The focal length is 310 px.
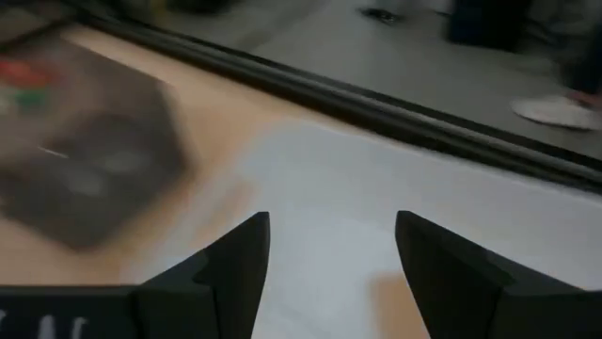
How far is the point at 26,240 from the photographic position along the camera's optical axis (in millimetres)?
253

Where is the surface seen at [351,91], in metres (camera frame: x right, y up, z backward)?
(0.053, 0.085, -0.325)

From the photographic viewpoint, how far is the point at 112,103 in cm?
34.7

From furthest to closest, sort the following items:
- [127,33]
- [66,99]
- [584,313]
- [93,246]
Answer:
[127,33] > [66,99] > [93,246] > [584,313]

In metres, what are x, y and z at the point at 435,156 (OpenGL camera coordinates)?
(0.117, 0.012, -0.262)

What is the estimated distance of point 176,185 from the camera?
0.906 feet

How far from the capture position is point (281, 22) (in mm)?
2307

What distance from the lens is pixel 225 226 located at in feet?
0.790

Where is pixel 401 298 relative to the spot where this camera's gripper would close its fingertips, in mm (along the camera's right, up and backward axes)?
(51, -62, -77)

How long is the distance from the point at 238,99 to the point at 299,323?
263 millimetres

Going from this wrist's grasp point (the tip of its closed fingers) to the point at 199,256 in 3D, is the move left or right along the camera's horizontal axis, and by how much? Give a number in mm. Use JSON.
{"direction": "left", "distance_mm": 34}

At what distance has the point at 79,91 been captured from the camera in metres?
0.324

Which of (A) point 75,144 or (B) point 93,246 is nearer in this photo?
(B) point 93,246

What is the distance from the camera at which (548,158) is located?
23.0cm

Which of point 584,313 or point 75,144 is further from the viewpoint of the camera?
point 75,144

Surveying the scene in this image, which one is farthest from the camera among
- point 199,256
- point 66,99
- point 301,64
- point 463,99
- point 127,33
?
point 301,64

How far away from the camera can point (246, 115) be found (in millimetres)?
337

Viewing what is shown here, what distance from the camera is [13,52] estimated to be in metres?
0.460

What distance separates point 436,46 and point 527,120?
765 millimetres

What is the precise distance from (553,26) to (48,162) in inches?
93.27

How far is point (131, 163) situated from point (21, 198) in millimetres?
104

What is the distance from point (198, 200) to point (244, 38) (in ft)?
7.157

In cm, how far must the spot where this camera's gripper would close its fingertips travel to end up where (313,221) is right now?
12.6

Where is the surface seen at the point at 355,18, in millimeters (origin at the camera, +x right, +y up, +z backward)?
(396, 1144, -2255)

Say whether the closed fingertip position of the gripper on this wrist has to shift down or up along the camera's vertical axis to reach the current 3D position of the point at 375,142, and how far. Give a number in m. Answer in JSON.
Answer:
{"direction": "up", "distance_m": 0.045}

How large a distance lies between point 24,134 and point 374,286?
0.359m

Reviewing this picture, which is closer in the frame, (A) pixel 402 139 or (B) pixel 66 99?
(A) pixel 402 139
